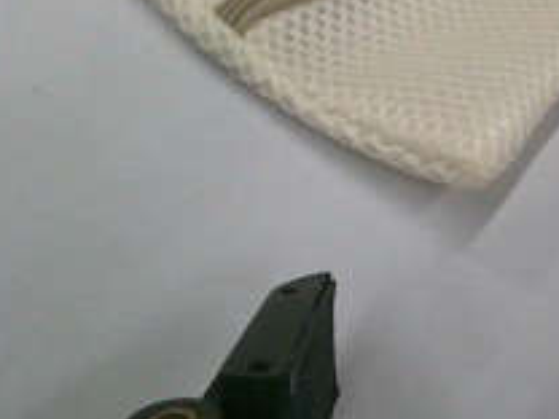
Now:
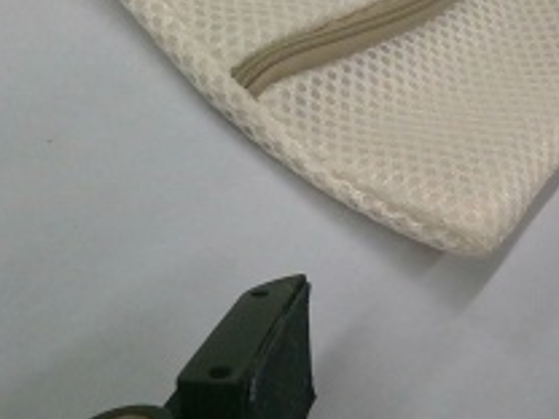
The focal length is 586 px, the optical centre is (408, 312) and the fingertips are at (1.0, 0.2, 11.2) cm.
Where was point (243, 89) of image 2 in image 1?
[228, 28]
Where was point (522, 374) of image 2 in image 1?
[531, 310]
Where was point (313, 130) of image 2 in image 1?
[302, 66]
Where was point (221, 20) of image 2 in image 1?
out of view
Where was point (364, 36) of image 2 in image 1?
out of view
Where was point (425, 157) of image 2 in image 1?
[421, 87]
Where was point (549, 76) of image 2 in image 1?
[551, 0]
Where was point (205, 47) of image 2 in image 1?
out of view
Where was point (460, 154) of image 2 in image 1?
[457, 82]
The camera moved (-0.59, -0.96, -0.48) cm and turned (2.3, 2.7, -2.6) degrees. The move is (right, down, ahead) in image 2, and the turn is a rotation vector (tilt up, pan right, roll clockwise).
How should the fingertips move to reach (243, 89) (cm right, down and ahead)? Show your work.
Same point in image 1: (228, 28)
Lens distortion: small
Corrected for the turn = (228, 28) rotated by (-2.3, -2.7, 2.6) degrees = (214, 44)
Shift in y = 44 - 89 = -45 px
Pixels from centre = 44 - 312 = -268 px
Depth = (focal length * move down - pixels from centre * move ahead) / shift = (586 * (-0.96) - (-268) * (-0.48)) / (-45) = (-562.56 - 128.64) / (-45) = -691.2 / (-45) = 15.4 cm
Right of the camera = (x - centre x) * depth / focal length = (243 - 408) * 15.4 / 586 = -4.3 cm
Down from the camera = (y - centre y) * depth / focal length = (89 - 312) * 15.4 / 586 = -5.9 cm
From the fingertips = (right, down, depth) - fingertips = (-4.3, -5.9, 15.4) - (1.0, 0.2, 11.2) = (-5.3, -6.1, 4.2) cm
Between the fingers? no
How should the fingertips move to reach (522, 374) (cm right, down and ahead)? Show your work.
Same point in image 1: (531, 310)
Lens distortion: small
Corrected for the turn = (531, 310) rotated by (-2.3, -2.7, 2.6) degrees = (502, 338)
Shift in y = 338 - 374 = -36 px
Pixels from centre = 338 - 312 = 26 px
Depth = (focal length * move down - pixels from centre * move ahead) / shift = (586 * (-0.96) - 26 * (-0.48)) / (-36) = (-562.56 - (-12.48)) / (-36) = -550.08 / (-36) = 15.3 cm
Right of the camera = (x - centre x) * depth / focal length = (522 - 408) * 15.3 / 586 = 3.0 cm
Down from the camera = (y - centre y) * depth / focal length = (374 - 312) * 15.3 / 586 = 1.6 cm
From the fingertips = (right, down, depth) - fingertips = (3.0, 1.6, 15.3) - (1.0, 0.2, 11.2) = (2.0, 1.4, 4.1) cm
Between the fingers? no
